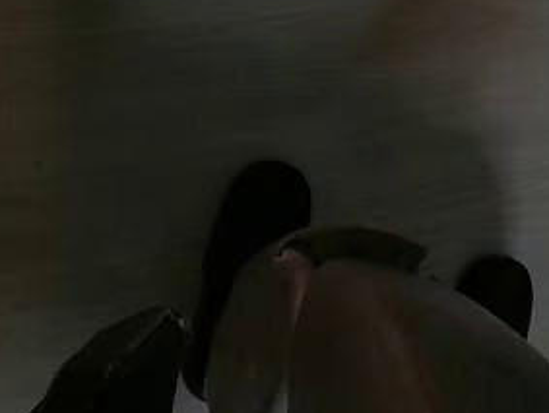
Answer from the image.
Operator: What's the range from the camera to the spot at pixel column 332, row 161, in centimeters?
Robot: 62.2 centimeters from the camera.
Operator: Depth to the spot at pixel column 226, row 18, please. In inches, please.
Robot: Close to 24.0 inches.
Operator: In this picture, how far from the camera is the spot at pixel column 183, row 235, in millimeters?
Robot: Close to 614 millimeters.
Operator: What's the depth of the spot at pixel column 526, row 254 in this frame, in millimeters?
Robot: 649 millimeters, roughly.
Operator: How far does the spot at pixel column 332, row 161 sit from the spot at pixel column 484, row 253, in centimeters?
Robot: Just about 14.7 centimeters.
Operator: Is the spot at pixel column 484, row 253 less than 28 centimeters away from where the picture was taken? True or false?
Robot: False.
